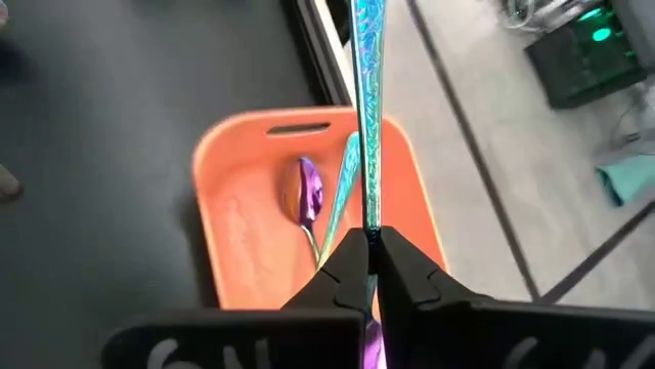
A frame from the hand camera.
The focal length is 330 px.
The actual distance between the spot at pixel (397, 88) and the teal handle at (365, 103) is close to 154.6 centimeters.
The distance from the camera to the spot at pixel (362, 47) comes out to 9.0 centimeters.
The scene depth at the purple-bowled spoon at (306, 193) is 25.2 centimeters.
